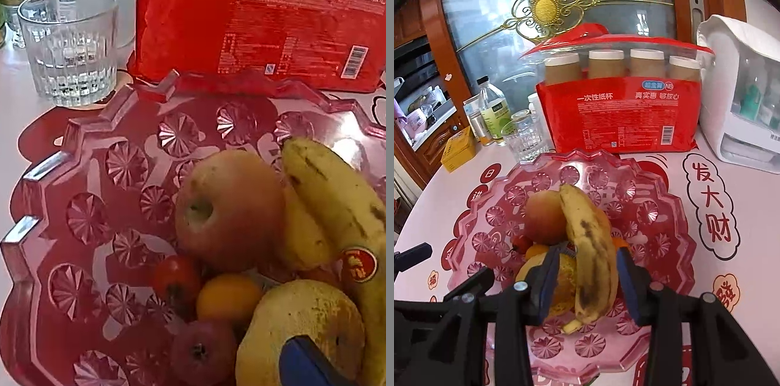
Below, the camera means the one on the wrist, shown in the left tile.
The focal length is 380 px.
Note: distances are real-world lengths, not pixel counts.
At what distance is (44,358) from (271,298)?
9.8 centimetres

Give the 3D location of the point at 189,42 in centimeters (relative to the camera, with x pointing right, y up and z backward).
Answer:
(0.2, 12.4, -29.5)

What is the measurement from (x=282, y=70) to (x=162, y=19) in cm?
12.4

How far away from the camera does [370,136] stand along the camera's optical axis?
0.813 feet

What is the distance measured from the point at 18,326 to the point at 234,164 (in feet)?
0.42

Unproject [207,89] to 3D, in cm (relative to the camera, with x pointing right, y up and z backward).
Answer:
(1.1, 6.9, -24.5)

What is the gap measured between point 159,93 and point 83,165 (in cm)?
7.1

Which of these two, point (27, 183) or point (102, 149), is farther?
point (102, 149)

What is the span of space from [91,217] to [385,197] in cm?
19.8

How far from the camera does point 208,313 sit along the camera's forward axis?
0.596 feet

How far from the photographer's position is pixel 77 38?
0.895 ft

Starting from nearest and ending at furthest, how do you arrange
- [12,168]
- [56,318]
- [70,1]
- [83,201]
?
[56,318]
[83,201]
[12,168]
[70,1]

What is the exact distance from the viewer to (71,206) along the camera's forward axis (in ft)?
0.59

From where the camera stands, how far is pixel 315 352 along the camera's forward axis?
0.319 ft

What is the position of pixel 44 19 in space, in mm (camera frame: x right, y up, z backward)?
(-143, 184, -337)

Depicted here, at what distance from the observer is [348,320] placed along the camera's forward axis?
15.6cm

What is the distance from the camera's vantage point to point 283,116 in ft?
0.85

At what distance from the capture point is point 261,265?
206 millimetres

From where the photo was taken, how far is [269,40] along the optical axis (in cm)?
30.8

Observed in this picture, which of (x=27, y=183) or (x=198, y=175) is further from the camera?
(x=198, y=175)

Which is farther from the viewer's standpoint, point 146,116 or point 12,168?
point 12,168

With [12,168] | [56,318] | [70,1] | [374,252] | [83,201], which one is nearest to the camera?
[56,318]

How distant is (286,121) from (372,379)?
17.4 cm
